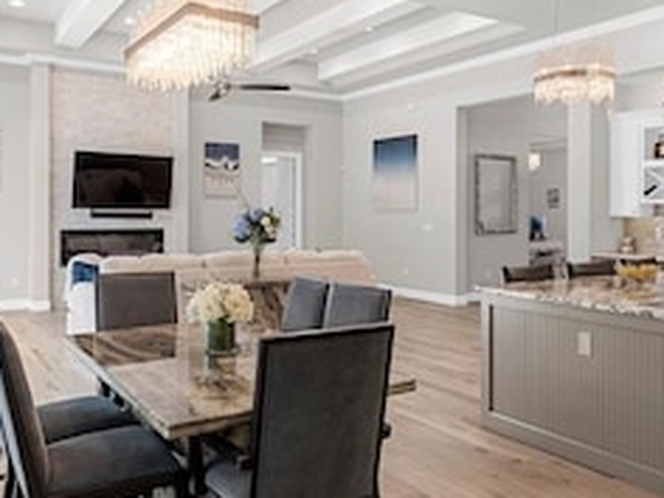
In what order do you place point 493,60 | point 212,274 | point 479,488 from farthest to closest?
point 493,60
point 212,274
point 479,488

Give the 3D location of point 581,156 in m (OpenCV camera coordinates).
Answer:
(2.73, -1.03, 7.57)

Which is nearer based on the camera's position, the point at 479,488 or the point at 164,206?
the point at 479,488

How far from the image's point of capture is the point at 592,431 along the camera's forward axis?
3.43m

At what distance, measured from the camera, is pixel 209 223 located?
1050 centimetres

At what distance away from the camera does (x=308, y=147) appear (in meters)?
11.3

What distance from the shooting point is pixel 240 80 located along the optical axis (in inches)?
375

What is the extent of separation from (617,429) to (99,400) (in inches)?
92.2

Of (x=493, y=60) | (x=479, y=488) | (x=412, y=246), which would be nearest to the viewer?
(x=479, y=488)

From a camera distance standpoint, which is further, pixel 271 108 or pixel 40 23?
pixel 271 108

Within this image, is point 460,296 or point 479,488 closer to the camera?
point 479,488

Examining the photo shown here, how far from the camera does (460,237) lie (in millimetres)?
9351

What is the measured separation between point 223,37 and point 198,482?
1.89 metres

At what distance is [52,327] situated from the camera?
7608 mm

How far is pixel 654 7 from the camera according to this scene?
6.28m

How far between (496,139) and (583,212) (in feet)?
8.98

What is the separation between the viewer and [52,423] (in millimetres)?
2751

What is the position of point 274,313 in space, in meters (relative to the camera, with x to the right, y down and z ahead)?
(-0.41, 0.46, 5.26)

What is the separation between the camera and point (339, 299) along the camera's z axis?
3215 mm

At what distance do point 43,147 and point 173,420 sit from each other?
765 cm

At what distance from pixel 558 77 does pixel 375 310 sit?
2.44 metres

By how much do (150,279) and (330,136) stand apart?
308 inches

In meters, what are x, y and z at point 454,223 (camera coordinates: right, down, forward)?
(1.65, -0.36, 9.31)
